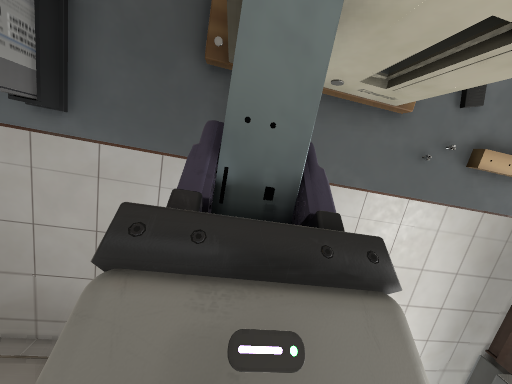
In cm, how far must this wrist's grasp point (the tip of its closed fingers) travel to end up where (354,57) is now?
12.4

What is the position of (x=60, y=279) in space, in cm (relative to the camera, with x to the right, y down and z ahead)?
(-109.7, 49.1, 112.5)

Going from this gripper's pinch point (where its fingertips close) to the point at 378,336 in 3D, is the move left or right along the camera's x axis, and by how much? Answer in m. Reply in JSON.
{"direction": "right", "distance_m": 0.034}

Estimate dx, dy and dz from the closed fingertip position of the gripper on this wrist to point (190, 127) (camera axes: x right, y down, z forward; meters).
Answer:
(-0.082, -0.057, 0.122)

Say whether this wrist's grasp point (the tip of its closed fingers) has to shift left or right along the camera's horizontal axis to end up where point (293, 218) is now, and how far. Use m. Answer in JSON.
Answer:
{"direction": "right", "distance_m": 0.019}

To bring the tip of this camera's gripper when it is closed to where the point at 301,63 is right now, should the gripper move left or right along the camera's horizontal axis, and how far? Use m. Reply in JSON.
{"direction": "right", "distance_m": 0.020}

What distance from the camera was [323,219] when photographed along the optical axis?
0.273 ft

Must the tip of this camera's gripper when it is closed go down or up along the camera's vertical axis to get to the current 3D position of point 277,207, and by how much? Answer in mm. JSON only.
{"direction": "down", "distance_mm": 32}

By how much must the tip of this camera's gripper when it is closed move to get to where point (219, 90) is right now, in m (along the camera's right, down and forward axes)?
(-0.044, -0.100, 0.117)

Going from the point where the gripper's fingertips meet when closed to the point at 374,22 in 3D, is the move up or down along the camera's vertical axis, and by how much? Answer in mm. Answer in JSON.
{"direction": "up", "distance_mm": 79}

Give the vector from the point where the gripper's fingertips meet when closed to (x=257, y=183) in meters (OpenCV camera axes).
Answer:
(0.001, 0.020, -0.032)

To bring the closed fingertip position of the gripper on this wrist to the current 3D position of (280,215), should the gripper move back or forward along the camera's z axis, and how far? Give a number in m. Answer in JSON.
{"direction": "back", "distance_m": 0.027}

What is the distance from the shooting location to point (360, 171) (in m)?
0.292

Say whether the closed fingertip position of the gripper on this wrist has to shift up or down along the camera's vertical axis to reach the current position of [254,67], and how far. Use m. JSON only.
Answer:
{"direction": "up", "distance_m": 0.029}

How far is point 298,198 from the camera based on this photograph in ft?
0.333

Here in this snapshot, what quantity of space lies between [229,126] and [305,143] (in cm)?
3.6

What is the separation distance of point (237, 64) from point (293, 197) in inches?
2.54

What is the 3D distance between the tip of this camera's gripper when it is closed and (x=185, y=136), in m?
0.159

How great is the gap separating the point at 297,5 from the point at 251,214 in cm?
9.1

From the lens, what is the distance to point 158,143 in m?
0.251
